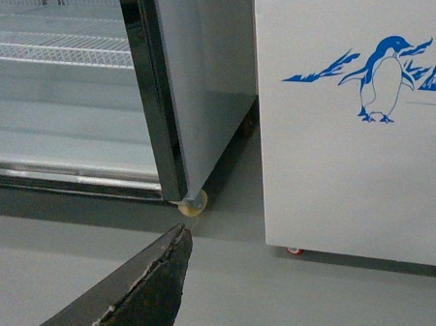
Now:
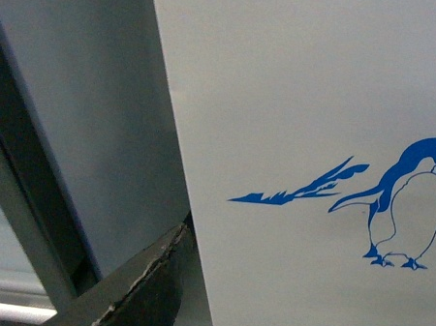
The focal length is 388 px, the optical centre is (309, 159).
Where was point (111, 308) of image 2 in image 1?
on the gripper
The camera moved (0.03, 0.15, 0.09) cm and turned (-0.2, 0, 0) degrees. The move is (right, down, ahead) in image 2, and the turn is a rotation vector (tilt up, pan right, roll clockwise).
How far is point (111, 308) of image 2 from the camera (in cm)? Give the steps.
Same point in image 1: it moves with the camera, so can't triangulate
Depth by eye ≈ 6.8 cm
